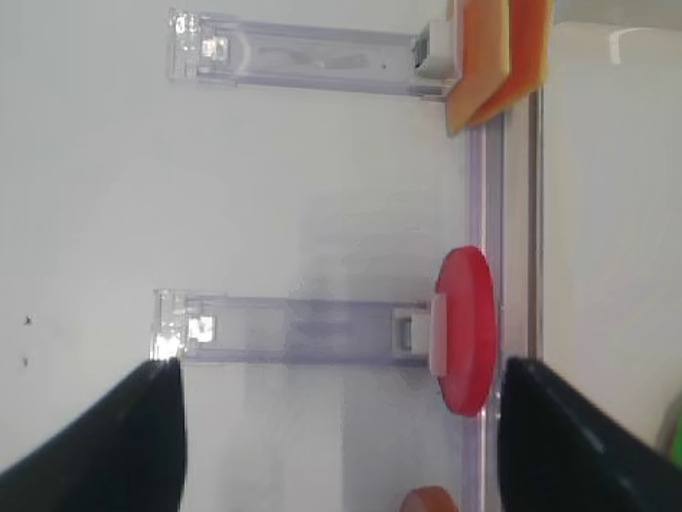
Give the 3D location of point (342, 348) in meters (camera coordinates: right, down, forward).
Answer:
(0.001, 0.049, 0.380)

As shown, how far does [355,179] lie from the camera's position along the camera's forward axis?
1.274ft

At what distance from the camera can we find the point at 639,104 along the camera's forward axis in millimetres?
413

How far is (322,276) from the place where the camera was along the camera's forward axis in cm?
38.2

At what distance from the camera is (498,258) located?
39.5 centimetres

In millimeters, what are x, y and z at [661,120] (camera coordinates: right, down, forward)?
(188, -80, 414)

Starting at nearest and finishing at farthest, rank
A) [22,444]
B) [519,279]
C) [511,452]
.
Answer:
[511,452] < [22,444] < [519,279]

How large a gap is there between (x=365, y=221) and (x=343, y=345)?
2.68 inches

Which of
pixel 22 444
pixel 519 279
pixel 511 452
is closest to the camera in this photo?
pixel 511 452

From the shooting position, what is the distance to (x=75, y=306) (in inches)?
14.30

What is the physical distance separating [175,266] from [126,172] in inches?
2.20

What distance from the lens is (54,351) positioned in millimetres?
360

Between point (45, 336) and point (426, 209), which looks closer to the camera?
point (45, 336)

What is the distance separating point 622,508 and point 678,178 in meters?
0.382

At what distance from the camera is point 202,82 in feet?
1.250

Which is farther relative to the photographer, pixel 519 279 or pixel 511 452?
pixel 519 279

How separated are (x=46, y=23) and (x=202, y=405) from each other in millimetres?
218

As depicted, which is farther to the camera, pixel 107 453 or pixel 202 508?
pixel 202 508

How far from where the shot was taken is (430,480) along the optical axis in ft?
1.258

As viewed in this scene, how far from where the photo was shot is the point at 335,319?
38.1 centimetres

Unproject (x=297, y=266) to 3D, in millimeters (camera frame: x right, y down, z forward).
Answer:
(-23, 5, 380)

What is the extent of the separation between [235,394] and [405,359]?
0.092 meters

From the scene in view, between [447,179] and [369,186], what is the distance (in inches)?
1.76
